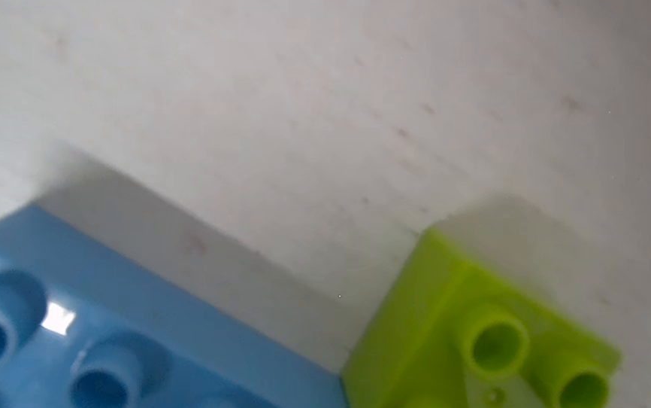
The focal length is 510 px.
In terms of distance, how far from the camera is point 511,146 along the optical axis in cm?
9.0

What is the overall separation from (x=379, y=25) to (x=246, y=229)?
0.037 m

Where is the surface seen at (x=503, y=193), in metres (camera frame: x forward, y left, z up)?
(0.092, -0.032, 0.001)

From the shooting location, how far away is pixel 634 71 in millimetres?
91

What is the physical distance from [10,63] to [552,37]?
8.5 centimetres

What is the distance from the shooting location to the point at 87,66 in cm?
7.6

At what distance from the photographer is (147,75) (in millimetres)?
78

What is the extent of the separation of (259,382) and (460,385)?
0.106 feet

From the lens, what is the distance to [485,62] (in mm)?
86

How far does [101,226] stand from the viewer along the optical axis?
0.082 meters

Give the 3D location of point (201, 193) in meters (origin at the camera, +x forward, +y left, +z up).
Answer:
(0.084, 0.021, 0.001)

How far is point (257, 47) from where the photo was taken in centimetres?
8.0

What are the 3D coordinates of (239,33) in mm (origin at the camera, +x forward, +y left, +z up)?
(79, 13, 24)

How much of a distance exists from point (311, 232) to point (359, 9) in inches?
1.34

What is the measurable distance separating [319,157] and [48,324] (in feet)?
0.154

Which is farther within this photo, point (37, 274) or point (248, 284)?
point (248, 284)

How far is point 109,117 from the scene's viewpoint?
3.10 inches

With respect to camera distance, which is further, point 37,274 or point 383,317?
point 383,317

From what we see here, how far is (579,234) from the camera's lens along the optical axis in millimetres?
96

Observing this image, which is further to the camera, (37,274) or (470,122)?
(470,122)
